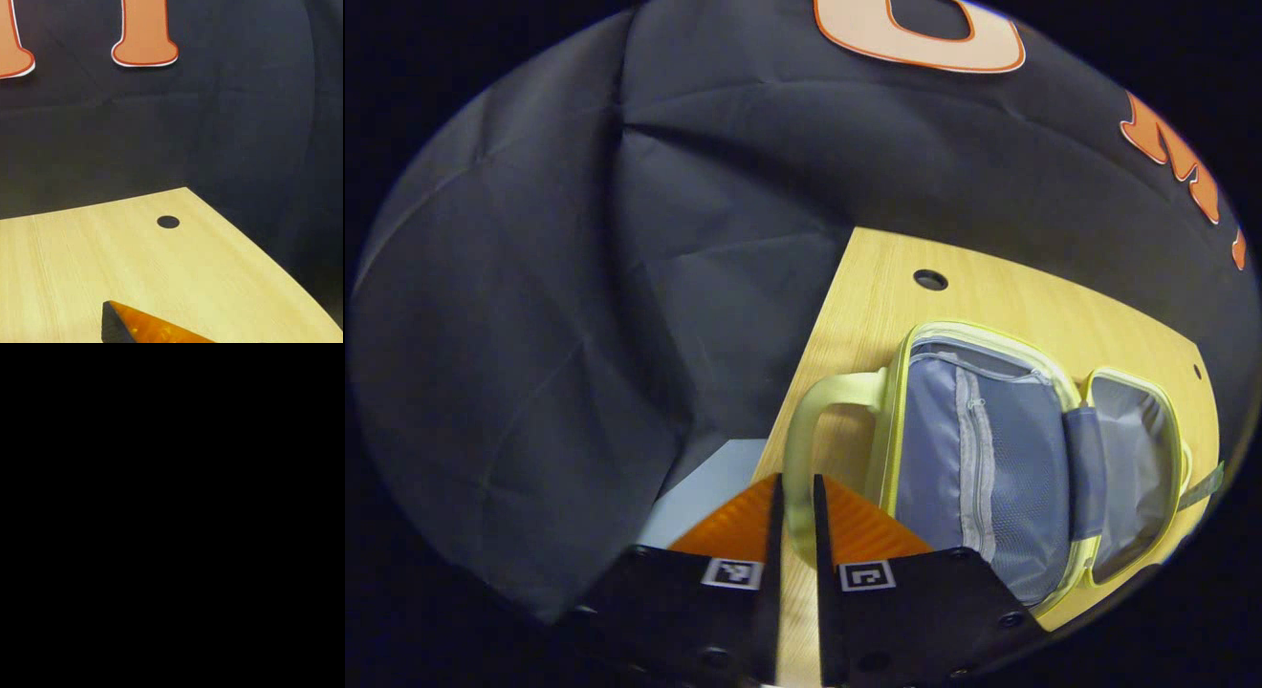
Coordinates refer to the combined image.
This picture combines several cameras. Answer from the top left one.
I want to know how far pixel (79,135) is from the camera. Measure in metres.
Estimated at 0.574 metres.

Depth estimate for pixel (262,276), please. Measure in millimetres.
I'd say 537 millimetres.

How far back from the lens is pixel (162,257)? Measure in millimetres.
The camera is 560 millimetres from pixel (162,257).

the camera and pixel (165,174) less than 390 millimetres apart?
No.

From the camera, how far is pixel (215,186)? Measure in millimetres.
Pixel (215,186) sits about 858 millimetres away.

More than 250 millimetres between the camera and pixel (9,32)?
Yes.

